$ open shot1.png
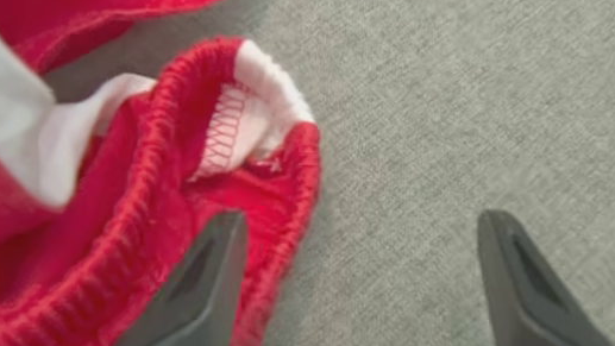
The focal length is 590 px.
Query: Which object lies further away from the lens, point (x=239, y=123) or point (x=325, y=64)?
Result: Point (x=325, y=64) is further away.
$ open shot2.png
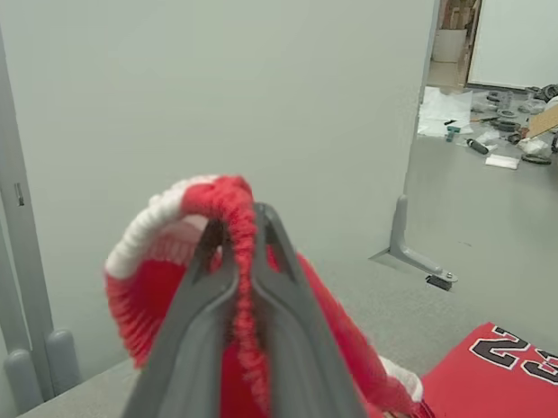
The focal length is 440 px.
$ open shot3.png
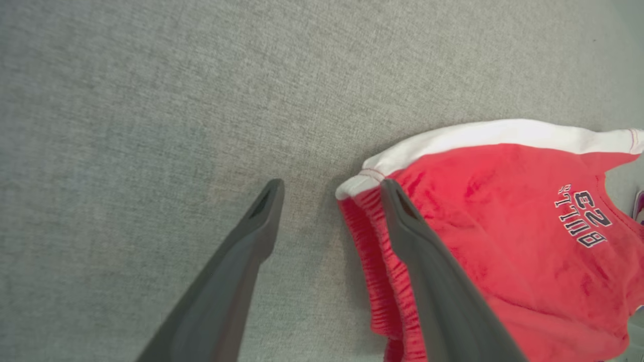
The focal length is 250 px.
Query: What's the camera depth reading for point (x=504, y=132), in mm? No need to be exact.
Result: Roughly 167 millimeters from the viewpoint.
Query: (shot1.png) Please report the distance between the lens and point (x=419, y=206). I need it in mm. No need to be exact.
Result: Point (x=419, y=206) sits about 150 millimeters away.
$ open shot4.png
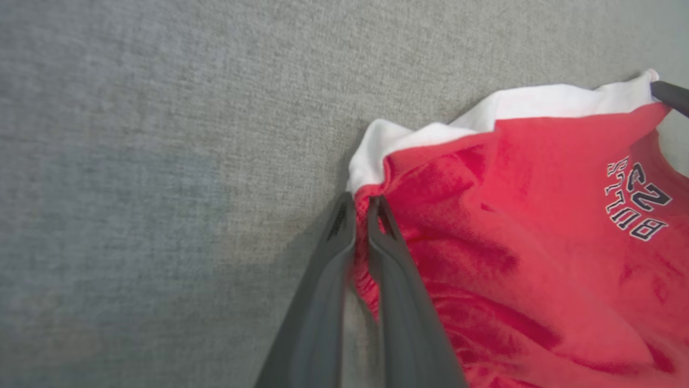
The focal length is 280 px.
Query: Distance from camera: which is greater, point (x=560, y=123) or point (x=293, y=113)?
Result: Point (x=560, y=123) is deeper.
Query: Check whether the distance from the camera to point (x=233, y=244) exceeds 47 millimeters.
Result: yes
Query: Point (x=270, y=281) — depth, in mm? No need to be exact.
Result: Estimated at 91 millimeters.
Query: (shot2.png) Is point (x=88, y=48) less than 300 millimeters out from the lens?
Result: no
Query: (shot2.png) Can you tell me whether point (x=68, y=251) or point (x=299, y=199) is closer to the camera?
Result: Point (x=68, y=251) is closer.
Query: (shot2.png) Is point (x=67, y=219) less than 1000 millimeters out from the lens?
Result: yes
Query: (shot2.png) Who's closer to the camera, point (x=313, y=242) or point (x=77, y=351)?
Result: Closer: point (x=77, y=351)
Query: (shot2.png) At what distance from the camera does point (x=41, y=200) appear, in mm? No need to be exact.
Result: Approximately 590 millimeters.
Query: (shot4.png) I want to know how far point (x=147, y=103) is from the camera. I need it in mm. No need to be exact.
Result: Roughly 73 millimeters.
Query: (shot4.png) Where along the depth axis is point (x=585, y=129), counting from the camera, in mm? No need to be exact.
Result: Somewhere near 152 millimeters.
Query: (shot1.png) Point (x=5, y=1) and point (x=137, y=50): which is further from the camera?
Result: Point (x=137, y=50), it's more distant.
